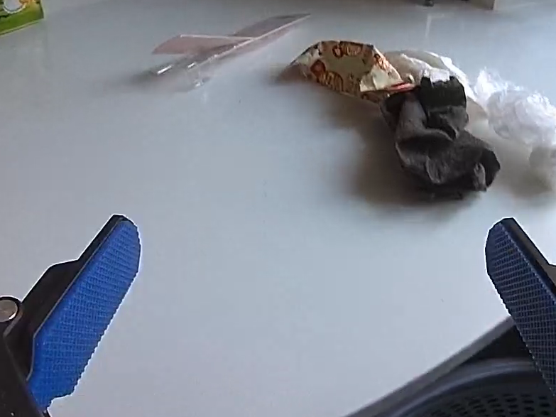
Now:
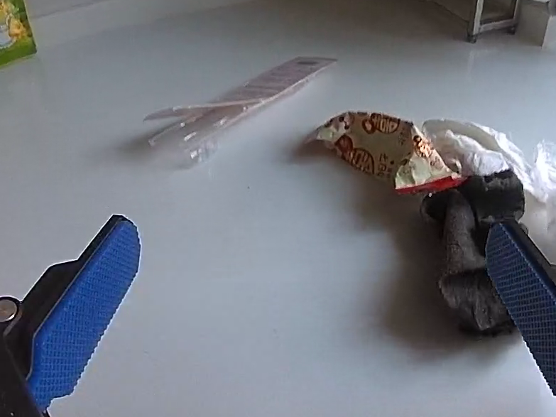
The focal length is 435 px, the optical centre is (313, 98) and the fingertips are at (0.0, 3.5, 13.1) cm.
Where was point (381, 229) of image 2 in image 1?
[350, 127]
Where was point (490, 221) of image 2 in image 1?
[438, 116]
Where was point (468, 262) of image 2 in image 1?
[419, 131]
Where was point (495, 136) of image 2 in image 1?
[442, 60]
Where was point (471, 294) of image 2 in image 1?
[423, 159]
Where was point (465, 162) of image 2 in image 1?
[417, 75]
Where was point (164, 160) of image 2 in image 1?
[166, 87]
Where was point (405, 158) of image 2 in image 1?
[367, 70]
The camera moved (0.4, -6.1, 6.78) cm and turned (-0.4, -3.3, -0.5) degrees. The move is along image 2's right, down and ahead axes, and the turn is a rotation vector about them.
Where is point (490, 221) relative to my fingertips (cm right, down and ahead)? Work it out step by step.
Same point in image 1: (438, 116)
Lens distortion: too large to triangulate
Estimated depth ≈ 21.9 cm
Right of the camera ≈ 9.7 cm
Down from the camera ≈ 6.8 cm
From the fingertips = (right, down, depth) − fingertips = (9.7, 6.8, 21.9) − (0.0, 3.5, 13.1) = (9.7, 3.3, 8.8) cm
Between the fingers? no
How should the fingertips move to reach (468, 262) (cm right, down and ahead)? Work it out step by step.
Same point in image 1: (419, 131)
Lens distortion: too large to triangulate
Estimated depth ≈ 19.3 cm
Right of the camera ≈ 7.6 cm
Down from the camera ≈ 8.0 cm
From the fingertips = (right, down, depth) − fingertips = (7.6, 8.0, 19.3) − (0.0, 3.5, 13.1) = (7.6, 4.5, 6.2) cm
Between the fingers? no
